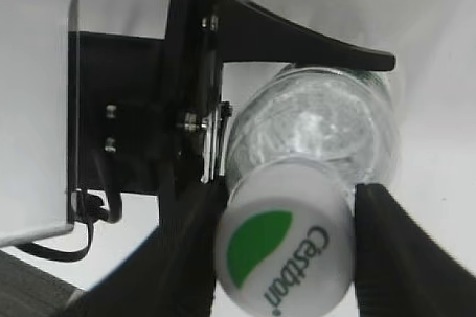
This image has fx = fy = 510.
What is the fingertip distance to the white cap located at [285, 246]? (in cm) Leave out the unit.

1.7

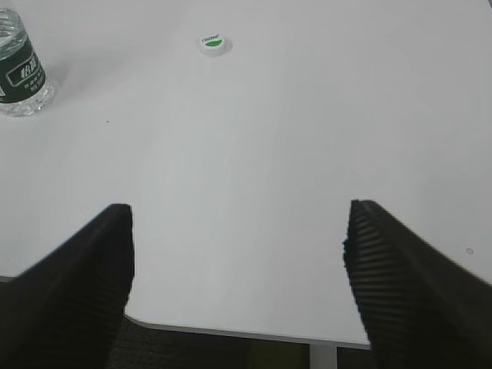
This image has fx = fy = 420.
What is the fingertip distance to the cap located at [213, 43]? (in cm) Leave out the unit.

41.0

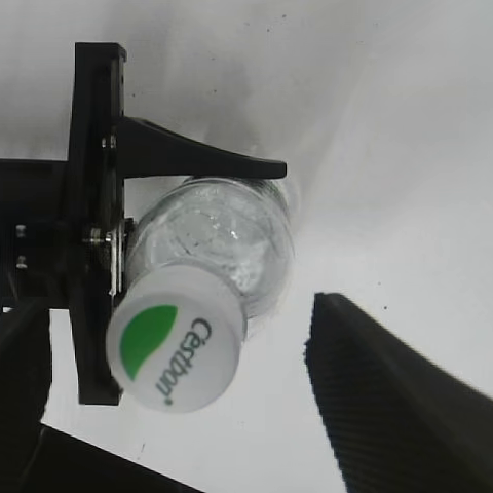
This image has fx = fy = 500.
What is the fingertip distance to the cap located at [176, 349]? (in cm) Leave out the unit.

1.0

